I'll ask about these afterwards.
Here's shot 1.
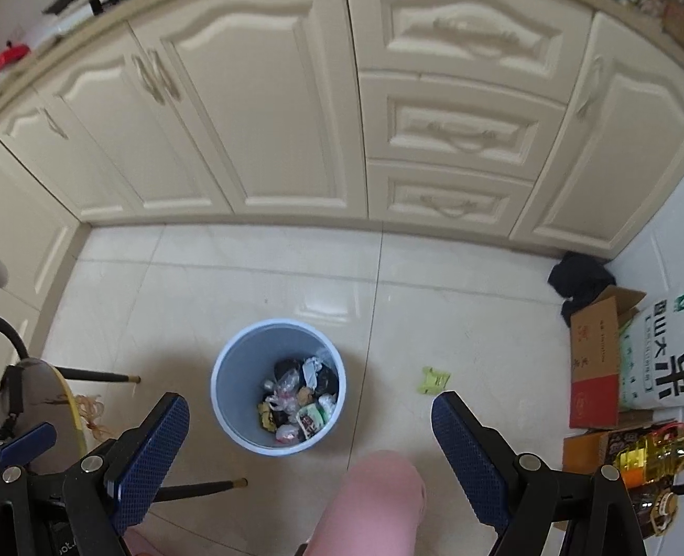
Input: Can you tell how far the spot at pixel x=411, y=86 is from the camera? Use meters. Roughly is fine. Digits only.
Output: 0.48
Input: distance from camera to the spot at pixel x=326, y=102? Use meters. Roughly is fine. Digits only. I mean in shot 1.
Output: 0.53
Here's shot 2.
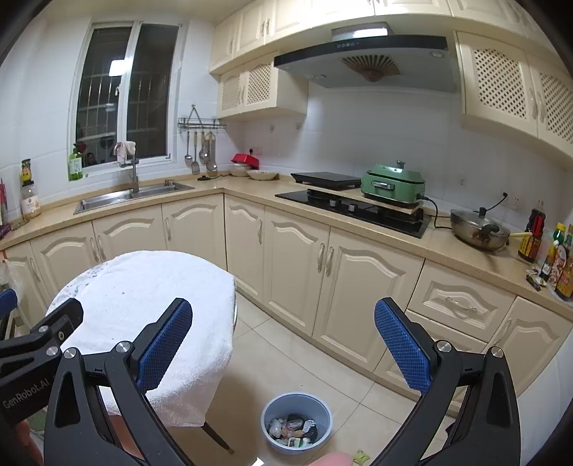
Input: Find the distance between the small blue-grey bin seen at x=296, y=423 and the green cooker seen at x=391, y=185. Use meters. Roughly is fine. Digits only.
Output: 0.97
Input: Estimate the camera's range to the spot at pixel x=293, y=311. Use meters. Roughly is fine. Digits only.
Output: 1.15
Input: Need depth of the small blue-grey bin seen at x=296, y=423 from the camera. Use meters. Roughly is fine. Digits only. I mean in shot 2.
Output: 0.61
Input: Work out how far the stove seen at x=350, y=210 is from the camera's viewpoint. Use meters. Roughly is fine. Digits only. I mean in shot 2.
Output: 0.89
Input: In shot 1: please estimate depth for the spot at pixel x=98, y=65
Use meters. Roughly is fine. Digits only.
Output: 0.41
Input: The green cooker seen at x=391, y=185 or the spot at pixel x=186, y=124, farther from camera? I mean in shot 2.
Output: spot at pixel x=186, y=124
